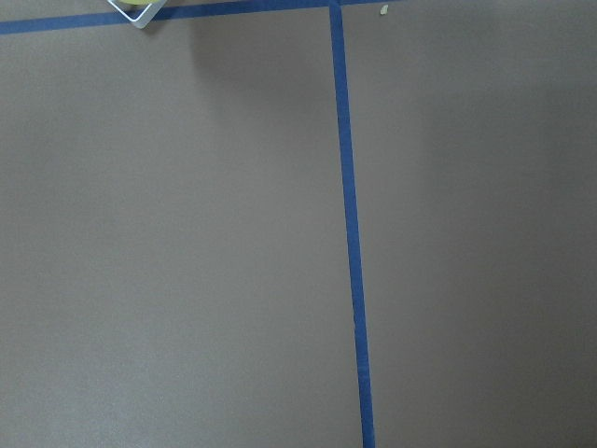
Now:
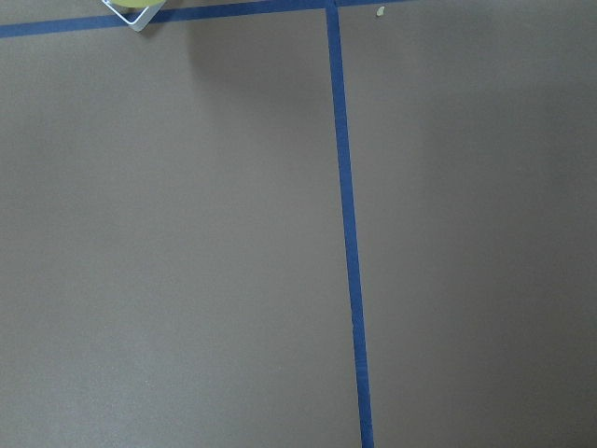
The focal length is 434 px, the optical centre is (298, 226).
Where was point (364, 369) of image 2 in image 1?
[365, 368]
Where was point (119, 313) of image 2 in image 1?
[120, 311]
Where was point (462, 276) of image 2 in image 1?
[464, 276]
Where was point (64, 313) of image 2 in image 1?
[65, 311]
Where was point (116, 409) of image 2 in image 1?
[116, 407]
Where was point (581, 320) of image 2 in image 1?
[583, 321]
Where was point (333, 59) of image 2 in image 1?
[336, 57]
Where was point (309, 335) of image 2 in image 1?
[310, 334]
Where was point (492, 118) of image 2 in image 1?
[496, 117]
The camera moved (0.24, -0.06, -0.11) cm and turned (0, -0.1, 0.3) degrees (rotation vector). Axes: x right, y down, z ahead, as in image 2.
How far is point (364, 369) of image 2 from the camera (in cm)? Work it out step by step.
Same point in image 1: (365, 368)
Lens distortion: small
Corrected for the turn = (365, 368) rotated by (0, 0.1, -0.3) degrees = (367, 368)
Disparity in x = 367 - 364 = 3 px, too small to triangulate
Depth by eye ≈ 36.4 cm
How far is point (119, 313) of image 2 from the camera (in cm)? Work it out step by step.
Same point in image 1: (120, 311)
Lens distortion: small
Corrected for the turn = (120, 311) rotated by (0, 0.1, -0.3) degrees = (121, 312)
Disparity in x = 121 - 119 = 2 px, too small to triangulate
Depth by eye ≈ 36.1 cm
